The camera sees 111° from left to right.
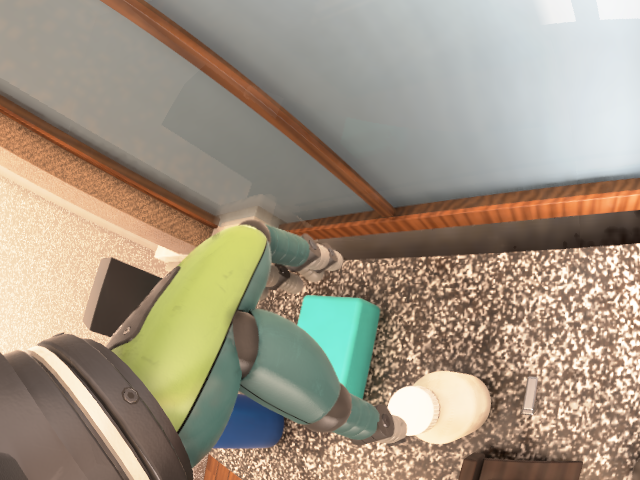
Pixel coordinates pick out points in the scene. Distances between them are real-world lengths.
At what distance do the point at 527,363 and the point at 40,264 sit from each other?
6.146 ft

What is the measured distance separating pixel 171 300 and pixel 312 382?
51 mm

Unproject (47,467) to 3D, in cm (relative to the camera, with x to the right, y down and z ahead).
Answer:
(-4.2, 3.5, 3.0)

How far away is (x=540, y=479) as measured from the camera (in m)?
0.262

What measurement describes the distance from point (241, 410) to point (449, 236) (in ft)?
1.878

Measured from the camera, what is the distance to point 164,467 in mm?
51

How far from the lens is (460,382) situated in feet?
1.056

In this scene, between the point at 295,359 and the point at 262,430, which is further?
the point at 262,430

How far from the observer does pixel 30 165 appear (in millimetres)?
546

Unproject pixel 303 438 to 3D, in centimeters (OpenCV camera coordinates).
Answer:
(-3.1, 36.9, 53.8)

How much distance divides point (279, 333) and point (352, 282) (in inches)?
20.81

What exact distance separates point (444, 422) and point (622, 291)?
0.297 m

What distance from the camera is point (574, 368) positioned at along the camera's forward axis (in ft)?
1.032

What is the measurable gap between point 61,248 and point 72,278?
16.4 centimetres

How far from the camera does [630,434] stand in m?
0.223

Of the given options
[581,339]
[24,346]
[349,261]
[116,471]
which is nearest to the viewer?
[116,471]

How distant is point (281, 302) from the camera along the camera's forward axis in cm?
72.4

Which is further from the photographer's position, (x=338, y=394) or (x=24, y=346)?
(x=24, y=346)

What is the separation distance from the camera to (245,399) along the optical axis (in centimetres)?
55.4

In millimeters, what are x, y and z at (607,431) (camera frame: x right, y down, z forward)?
(355, 236, 247)

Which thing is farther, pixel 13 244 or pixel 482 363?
pixel 13 244

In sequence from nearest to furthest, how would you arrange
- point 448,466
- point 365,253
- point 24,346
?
point 448,466 < point 365,253 < point 24,346

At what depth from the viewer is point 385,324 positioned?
0.536 metres
